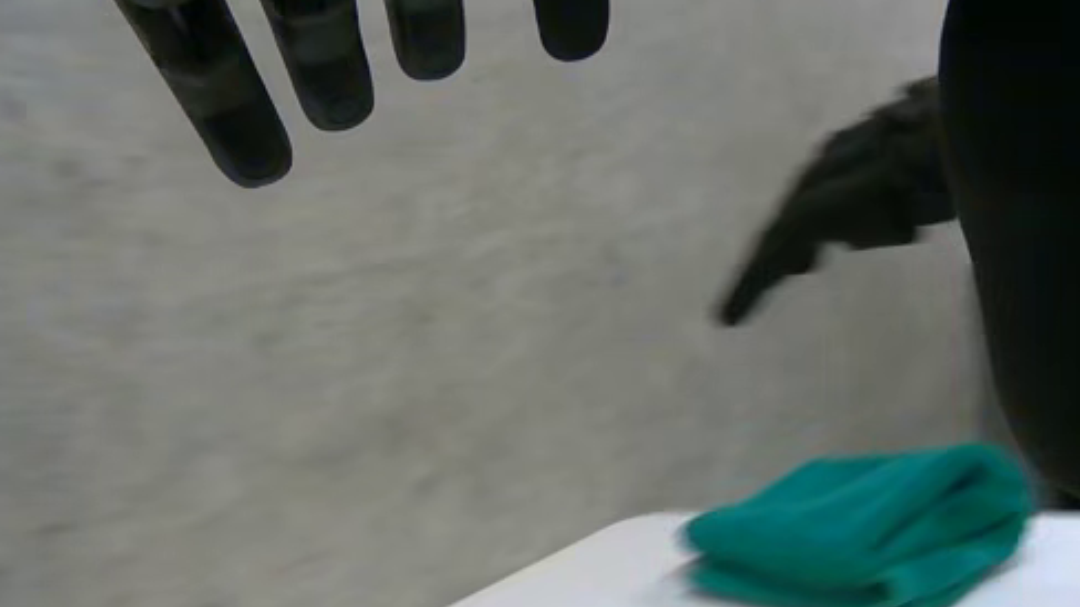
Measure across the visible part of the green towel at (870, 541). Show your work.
Actual size ~ 21.6 cm
Opposite edges: (698, 558), (1024, 526)
Size in pixels = sqrt((1024 - 698)**2 + (558 - 526)**2) = 328 px
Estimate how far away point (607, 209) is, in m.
0.946
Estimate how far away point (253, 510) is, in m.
0.654
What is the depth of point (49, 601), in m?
0.558
